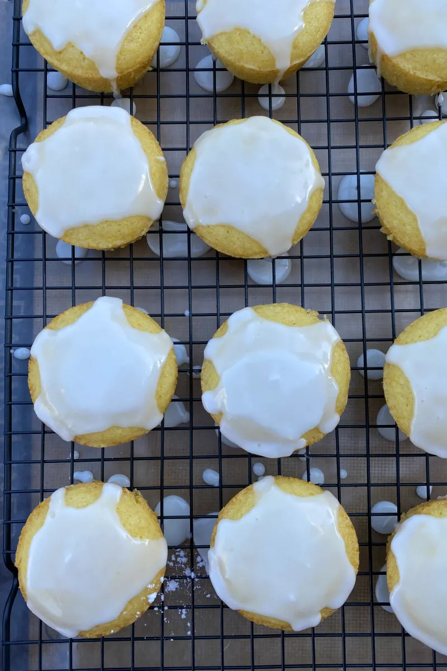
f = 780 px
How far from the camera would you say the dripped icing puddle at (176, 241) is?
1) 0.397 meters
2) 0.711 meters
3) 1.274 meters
1
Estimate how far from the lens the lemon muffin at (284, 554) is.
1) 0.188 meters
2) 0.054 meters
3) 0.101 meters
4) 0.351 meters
4
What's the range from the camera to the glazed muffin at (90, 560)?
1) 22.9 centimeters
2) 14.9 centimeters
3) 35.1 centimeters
3
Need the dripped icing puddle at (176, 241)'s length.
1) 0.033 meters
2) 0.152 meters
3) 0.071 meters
1
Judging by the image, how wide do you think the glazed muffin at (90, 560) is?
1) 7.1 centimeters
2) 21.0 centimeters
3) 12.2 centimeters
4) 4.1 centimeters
1
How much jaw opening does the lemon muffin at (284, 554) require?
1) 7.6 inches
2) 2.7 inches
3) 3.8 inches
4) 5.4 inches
2
